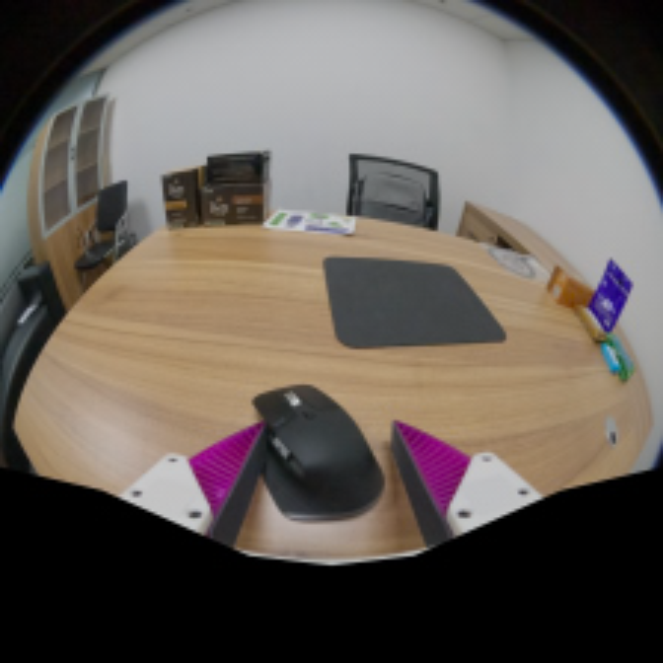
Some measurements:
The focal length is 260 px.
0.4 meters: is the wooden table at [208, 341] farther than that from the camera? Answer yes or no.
No.
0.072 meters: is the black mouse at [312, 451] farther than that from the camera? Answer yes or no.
Yes.
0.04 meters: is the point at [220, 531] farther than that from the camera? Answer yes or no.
Yes.
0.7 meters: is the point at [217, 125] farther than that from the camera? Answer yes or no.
Yes.
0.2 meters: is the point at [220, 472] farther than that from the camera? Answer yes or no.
No.
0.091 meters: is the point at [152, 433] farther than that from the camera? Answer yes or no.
Yes.
